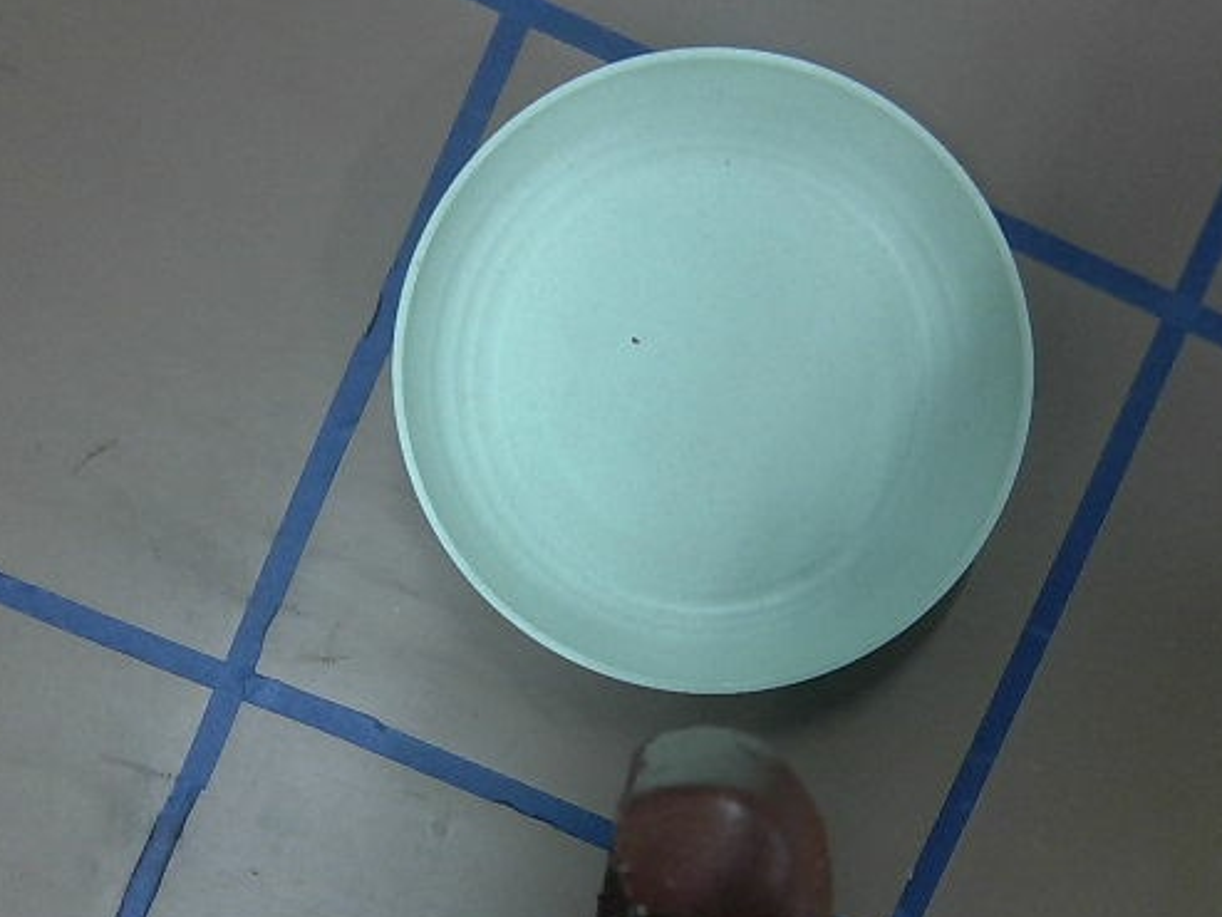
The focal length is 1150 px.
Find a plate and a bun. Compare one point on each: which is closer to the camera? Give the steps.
Plate: pixel (715, 370), depth ≈ 37.6 cm
Bun: pixel (722, 861), depth ≈ 14.5 cm
Comparison: 14.5 < 37.6
Closer: bun
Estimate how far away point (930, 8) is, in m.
0.375
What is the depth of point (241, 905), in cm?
38.3
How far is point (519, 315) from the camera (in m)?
0.371
